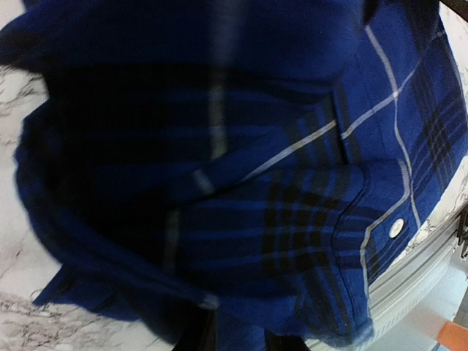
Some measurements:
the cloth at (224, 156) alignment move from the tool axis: Left: 0 inches and up: 2 inches.
